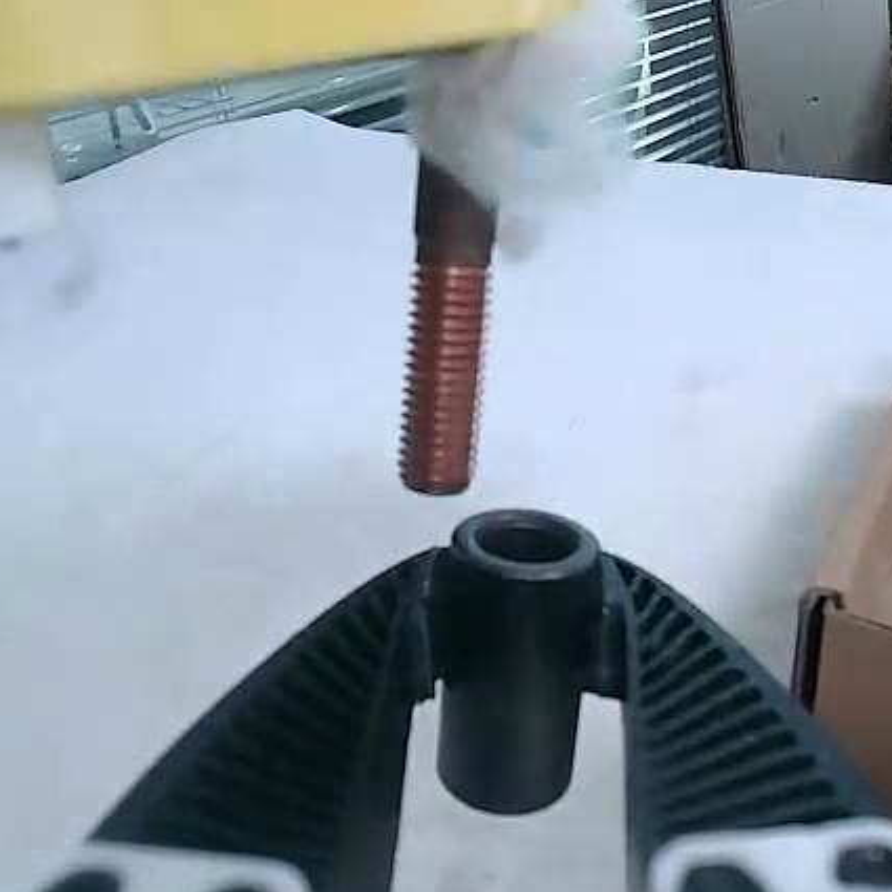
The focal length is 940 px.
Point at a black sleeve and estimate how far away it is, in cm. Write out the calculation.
Position in the image: (519, 660)
Edges: (519, 511), (539, 810)
Span in pixels = √((539 − 519)² + (810 − 511)²) = 300 px
Actual span ≈ 3.8 cm
Distance = focal length × actual span ÷ span in pixels = 940 × 3.8 ÷ 300 = 11.9 cm
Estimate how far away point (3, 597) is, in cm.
24.4
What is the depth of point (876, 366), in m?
0.310
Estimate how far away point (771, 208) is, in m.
0.448
